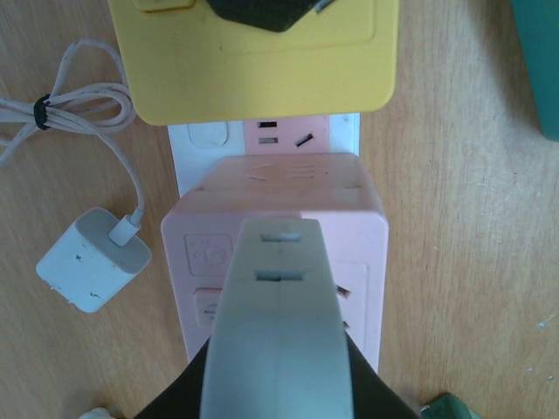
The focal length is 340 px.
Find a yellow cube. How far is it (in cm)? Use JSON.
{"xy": [263, 78], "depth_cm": 7.2}
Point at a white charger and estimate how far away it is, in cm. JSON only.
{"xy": [91, 258], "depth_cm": 17.2}
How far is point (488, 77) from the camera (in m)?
0.146
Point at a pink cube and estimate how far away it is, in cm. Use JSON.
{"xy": [349, 226], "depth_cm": 8.3}
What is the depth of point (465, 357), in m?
0.204
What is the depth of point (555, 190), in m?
0.161
